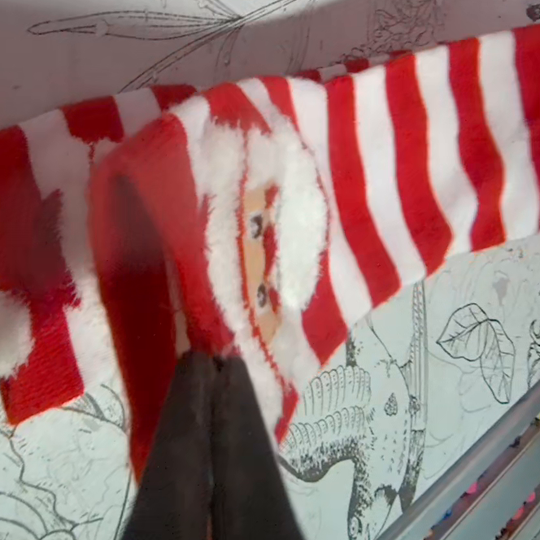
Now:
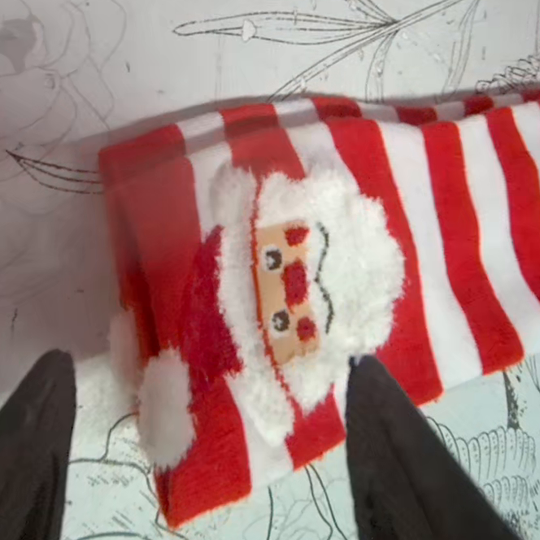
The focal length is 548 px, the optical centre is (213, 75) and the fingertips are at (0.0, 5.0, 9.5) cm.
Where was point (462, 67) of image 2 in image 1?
[301, 56]
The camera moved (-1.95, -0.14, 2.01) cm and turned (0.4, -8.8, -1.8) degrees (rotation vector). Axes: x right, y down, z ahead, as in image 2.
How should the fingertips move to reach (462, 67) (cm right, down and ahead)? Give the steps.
In image 1: (301, 56)
Lens distortion: small
With the camera's turn undone = (301, 56) rotated by (-0.4, 8.8, 1.8) degrees = (391, 63)
Parallax in x = 391 - 462 = -71 px
Pixels from centre = 391 - 213 = 178 px
Depth = (focal length * move right - pixels from centre * move ahead) / parallax = (548 * (-1.95) - 178 * 2.01) / (-71) = (-1068.6 - 357.78) / (-71) = -1426.38 / (-71) = 20.1 cm
Right of the camera = (x - centre x) * depth / focal length = (462 - 213) * 20.1 / 548 = 9.1 cm
Down from the camera = (y - centre y) * depth / focal length = (67 - 75) * 20.1 / 548 = -0.3 cm
From the fingertips = (right, down, depth) - fingertips = (9.1, -0.3, 20.1) - (0.0, 5.0, 9.5) = (9.1, -5.3, 10.6) cm
If I closed now, would that point be between the fingertips? no
